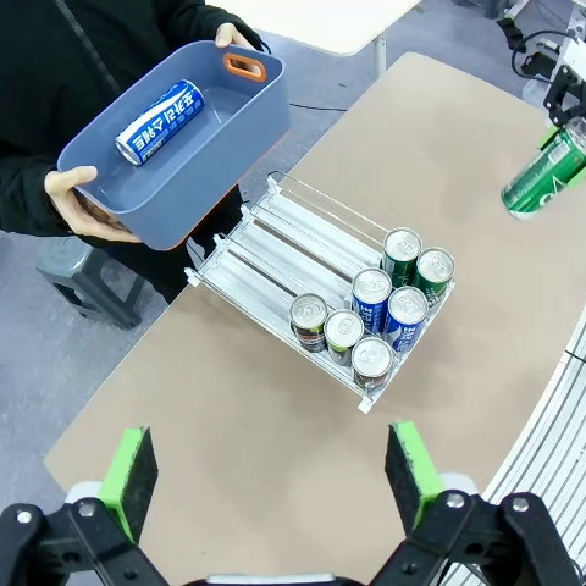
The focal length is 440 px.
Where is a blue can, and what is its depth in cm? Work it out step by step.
Pixel: (371, 287)
Edge pixels: (351, 296), (386, 303)
Size in the image = √((386 - 351)² + (303 - 296)²) = 36 px
Physical size ≈ 4.5 cm
Depth = focal length · physical size / size in the image = 440 · 4.5 / 36 = 55.0 cm
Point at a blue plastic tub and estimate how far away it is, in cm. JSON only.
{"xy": [160, 198], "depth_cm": 47.2}
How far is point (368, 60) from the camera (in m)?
2.172
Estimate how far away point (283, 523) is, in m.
0.588
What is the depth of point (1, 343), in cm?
184.1
